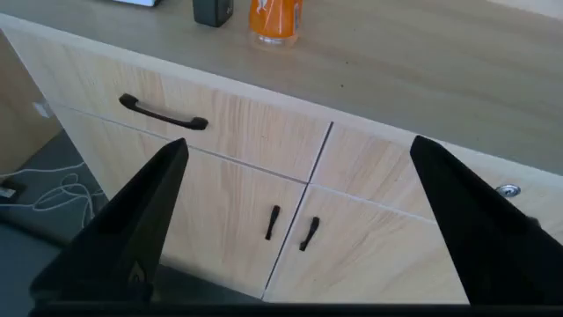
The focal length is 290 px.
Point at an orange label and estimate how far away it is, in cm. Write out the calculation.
Location: (274, 18)
Opposite edges: (249, 18), (300, 18)
Size in the image = 300 - 249 = 51 px
True size ~ 6.6 cm
Depth = focal length * true size / size in the image = 290 * 6.6 / 51 = 37.5 cm
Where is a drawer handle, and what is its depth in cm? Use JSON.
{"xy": [198, 123], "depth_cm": 40.2}
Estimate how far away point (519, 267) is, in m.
0.07
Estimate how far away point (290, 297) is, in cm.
97.8
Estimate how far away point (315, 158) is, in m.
0.41
